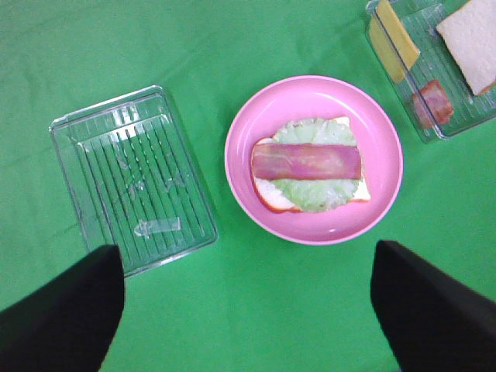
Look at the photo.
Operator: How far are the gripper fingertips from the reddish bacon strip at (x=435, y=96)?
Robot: 38.4 centimetres
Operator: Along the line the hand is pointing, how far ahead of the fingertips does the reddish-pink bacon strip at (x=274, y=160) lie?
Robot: 32.3 centimetres
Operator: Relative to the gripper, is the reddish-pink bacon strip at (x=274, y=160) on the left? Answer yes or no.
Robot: no
